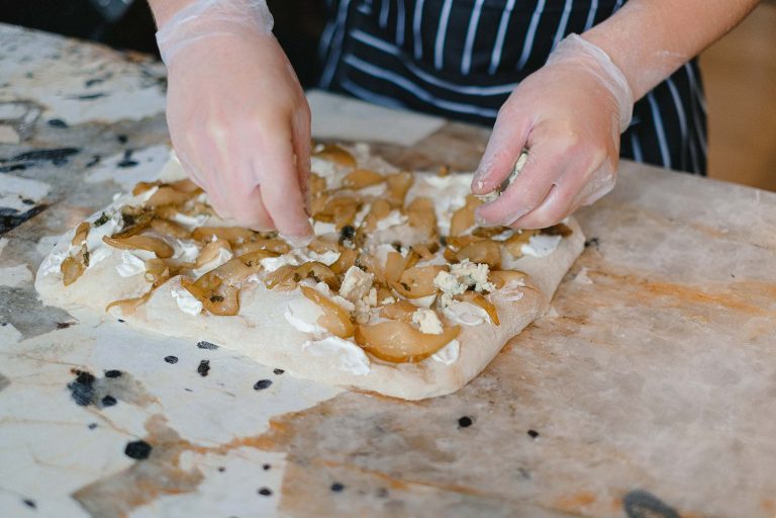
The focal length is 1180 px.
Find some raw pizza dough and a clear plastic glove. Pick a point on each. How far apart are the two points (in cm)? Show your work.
Raw pizza dough: pixel (290, 311), depth ~ 75.9 cm
Clear plastic glove: pixel (557, 138), depth ~ 76.8 cm
Gap in the image plane ~ 20.6 cm
Depth gap = 76.8 - 75.9 = 0.9 cm
Distance = sqrt(gap in the image plane**2 + depth gap**2) = sqrt(20.6**2 + 0.9**2) = 20.6 cm
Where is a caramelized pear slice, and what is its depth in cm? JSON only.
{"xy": [401, 341], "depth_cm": 74.2}
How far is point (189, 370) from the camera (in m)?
0.748
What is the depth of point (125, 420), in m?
0.712
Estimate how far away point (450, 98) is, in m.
1.036
